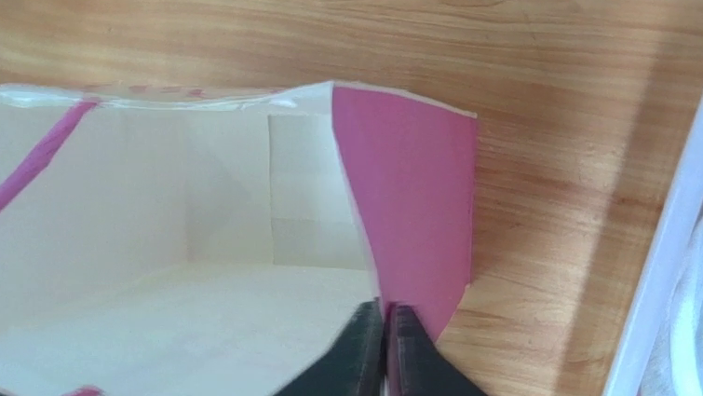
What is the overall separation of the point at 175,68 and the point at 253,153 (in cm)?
9.0

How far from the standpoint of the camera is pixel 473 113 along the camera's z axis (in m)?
0.374

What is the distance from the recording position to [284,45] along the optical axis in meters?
0.410

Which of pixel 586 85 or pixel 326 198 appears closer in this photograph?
pixel 586 85

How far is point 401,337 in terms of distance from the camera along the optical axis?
0.372ft

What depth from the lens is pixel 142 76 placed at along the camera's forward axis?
447 mm

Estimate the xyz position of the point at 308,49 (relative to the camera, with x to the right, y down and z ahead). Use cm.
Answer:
(-2.7, -9.6, 40.5)

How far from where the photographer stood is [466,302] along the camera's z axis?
0.388 metres

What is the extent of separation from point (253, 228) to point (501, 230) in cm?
16.5

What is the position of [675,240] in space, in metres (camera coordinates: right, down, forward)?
(0.139, 0.018, 0.248)

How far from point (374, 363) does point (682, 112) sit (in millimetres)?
311

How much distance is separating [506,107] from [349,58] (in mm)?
106

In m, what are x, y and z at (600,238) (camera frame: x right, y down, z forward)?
(0.153, 0.025, 0.358)

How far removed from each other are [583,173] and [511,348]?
12.1cm

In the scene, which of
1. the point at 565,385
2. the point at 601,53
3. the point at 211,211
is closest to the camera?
the point at 601,53

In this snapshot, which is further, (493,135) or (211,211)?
(211,211)

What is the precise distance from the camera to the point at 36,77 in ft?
1.559

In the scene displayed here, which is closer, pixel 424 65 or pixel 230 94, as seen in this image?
pixel 424 65

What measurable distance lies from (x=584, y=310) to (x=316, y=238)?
180 mm

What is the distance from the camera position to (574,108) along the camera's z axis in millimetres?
357

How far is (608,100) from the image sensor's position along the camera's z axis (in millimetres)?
350

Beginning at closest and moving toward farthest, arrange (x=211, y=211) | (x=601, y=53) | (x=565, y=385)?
(x=601, y=53) < (x=565, y=385) < (x=211, y=211)

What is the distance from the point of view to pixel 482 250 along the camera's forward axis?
0.381m
